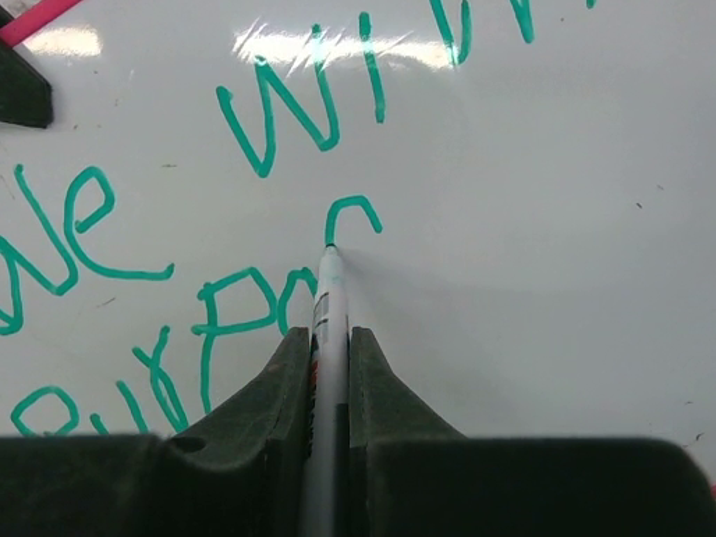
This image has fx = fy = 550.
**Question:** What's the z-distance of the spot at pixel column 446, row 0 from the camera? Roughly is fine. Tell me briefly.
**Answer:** The spot at pixel column 446, row 0 sits about 163 mm away.

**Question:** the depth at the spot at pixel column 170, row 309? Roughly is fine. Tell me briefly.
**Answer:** The spot at pixel column 170, row 309 sits about 192 mm away.

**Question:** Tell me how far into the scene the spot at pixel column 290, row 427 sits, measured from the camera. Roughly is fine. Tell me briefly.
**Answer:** Somewhere near 84 mm.

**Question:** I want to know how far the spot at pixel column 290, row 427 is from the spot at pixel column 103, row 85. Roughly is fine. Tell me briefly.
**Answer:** roughly 137 mm

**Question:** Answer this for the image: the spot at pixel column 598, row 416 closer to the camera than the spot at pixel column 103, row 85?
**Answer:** No

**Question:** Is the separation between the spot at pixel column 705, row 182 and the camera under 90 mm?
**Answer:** No

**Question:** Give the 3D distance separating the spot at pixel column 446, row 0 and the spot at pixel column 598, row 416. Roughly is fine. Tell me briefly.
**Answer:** Around 158 mm.

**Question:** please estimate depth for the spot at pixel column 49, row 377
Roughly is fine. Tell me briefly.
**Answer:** Estimated at 199 mm.

